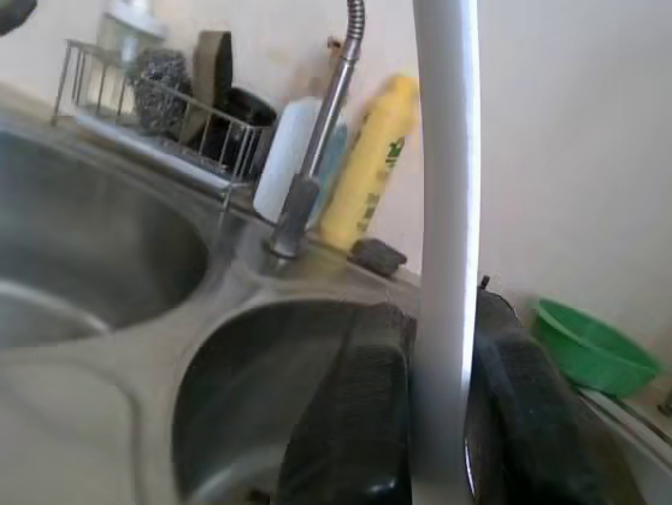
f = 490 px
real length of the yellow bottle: 189 mm
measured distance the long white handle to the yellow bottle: 439 mm
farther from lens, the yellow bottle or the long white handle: the yellow bottle
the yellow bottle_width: 45 mm
